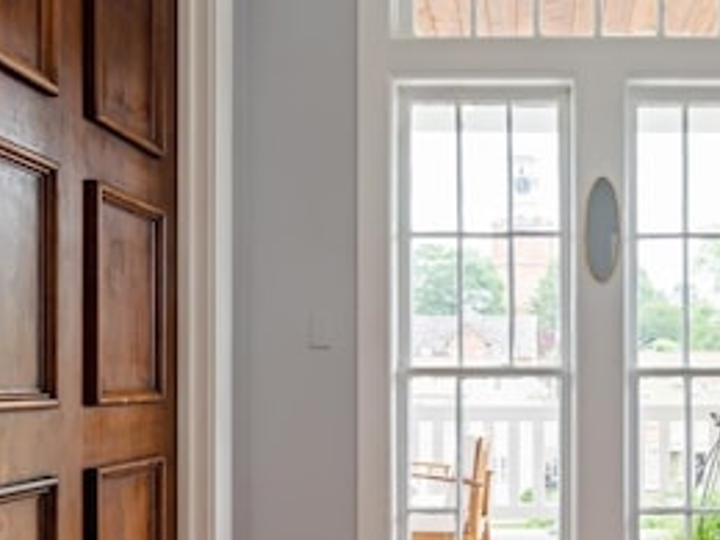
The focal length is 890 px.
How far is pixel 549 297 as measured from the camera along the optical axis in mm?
2986

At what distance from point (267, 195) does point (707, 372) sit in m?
1.60

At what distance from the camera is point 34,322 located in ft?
6.80

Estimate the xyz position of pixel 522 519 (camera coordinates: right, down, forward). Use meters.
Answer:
(0.55, 0.85, 2.94)

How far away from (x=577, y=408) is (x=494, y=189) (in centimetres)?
80

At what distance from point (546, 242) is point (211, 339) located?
1.13 m

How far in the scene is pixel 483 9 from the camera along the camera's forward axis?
3.12 metres

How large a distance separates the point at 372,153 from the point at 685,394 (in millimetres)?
1332

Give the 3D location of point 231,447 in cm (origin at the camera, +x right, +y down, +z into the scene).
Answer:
(-40, 57, 293)

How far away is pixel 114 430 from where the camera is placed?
2.39 m

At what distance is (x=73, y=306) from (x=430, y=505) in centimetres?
138

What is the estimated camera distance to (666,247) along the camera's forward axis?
2.92m

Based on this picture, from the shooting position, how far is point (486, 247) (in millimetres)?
3046

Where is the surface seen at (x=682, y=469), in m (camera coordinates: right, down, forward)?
(1.09, 0.68, 2.85)

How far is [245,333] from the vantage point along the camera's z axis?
3.08 metres

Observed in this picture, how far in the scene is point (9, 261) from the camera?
199cm

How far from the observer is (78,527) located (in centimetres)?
220

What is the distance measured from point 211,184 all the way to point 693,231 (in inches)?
61.5
